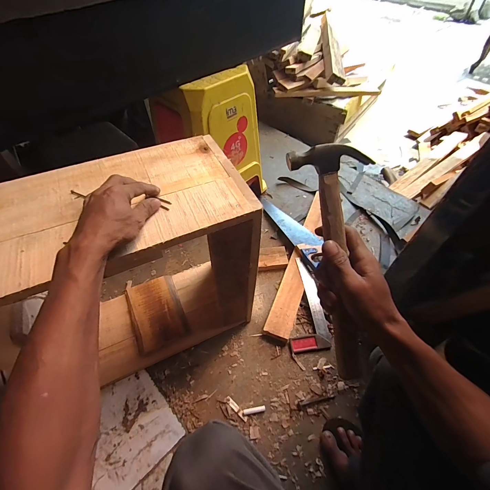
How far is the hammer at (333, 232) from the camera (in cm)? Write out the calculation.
Edge pixels: (304, 152), (360, 377)
Physical size across the line of sight ≈ 30.8 cm
Size in the image = √((360 - 304)² + (377 - 152)²) = 232 px
Focal length ≈ 260 px
Distance = focal length × physical size / size in the image = 260 × 30.8 / 232 = 34.5 cm
